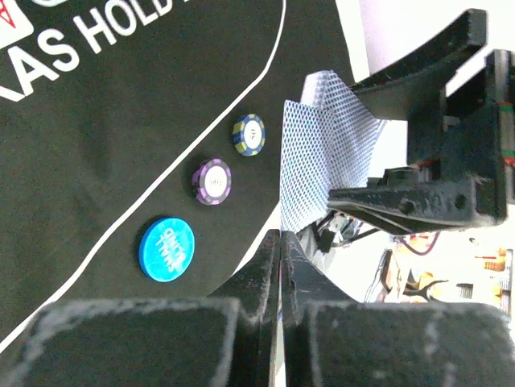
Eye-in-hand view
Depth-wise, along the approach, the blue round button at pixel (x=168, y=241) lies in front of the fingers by 6 cm.
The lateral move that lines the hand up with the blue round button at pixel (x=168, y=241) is 9 cm to the left.
